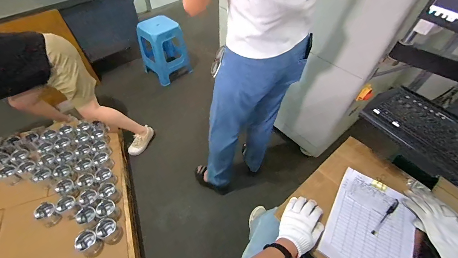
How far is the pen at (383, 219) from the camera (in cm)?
61.4
